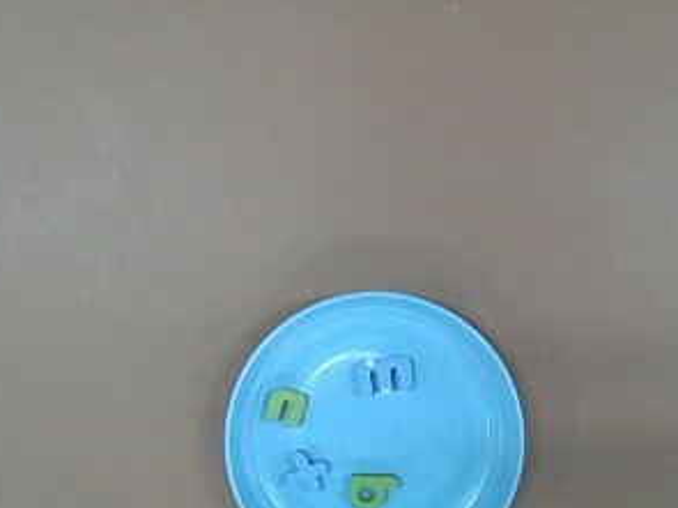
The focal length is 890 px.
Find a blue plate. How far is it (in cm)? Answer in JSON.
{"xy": [373, 412], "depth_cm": 61.4}
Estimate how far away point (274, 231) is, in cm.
62.2
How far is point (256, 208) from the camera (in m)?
0.622
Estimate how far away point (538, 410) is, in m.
0.623
